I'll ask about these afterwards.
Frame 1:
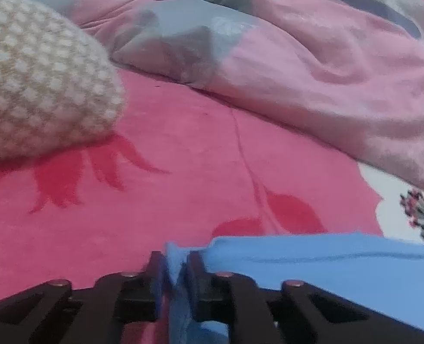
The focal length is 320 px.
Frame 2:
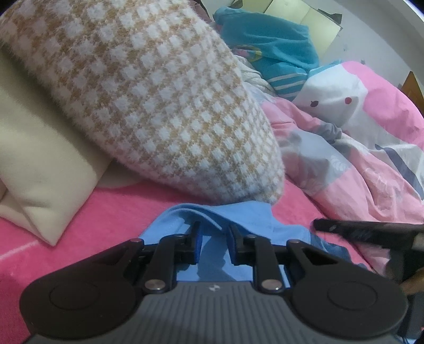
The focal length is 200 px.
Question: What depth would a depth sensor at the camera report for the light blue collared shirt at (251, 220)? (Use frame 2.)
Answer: around 17.5cm

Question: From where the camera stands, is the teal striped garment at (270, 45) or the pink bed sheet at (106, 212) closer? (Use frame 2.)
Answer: the pink bed sheet

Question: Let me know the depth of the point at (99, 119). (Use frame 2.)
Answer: around 9.6cm

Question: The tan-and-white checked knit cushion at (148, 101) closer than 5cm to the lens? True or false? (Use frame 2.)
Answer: false

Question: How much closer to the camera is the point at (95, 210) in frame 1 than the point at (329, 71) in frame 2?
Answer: 22.9cm

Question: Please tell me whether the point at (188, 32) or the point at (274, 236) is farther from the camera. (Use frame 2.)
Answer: the point at (274, 236)

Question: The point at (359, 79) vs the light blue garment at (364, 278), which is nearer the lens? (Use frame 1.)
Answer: the light blue garment at (364, 278)

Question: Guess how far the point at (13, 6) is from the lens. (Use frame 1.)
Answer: around 15.6cm

